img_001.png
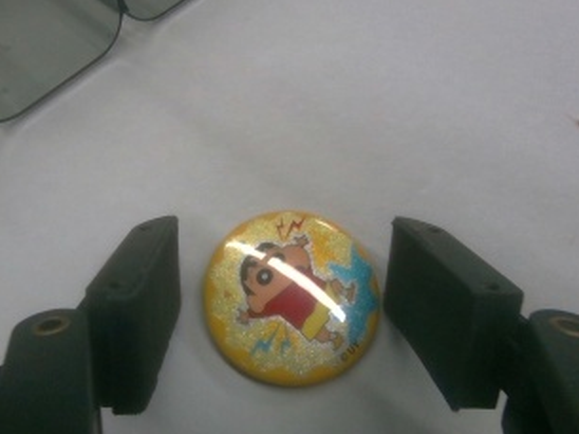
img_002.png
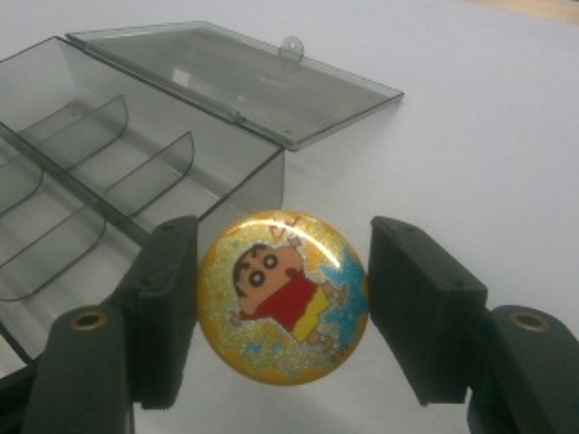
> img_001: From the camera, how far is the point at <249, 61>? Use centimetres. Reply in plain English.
Approximately 14.3 cm.
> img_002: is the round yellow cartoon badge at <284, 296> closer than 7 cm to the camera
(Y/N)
N
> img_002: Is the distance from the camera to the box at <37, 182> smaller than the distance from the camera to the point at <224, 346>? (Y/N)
N
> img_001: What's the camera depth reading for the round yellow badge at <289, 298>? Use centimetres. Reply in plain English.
About 10.4 cm.
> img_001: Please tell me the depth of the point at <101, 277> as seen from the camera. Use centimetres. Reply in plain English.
6.6 cm or so.
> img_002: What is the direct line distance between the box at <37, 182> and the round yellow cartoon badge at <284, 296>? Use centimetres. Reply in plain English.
About 19.4 cm, straight-line.
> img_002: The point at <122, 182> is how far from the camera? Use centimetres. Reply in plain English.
It's 19.0 cm away.
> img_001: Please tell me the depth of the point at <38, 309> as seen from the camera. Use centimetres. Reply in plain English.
Depth: 10.1 cm.
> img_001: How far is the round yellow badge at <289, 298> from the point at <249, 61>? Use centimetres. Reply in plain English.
Best guess: 8.6 cm.
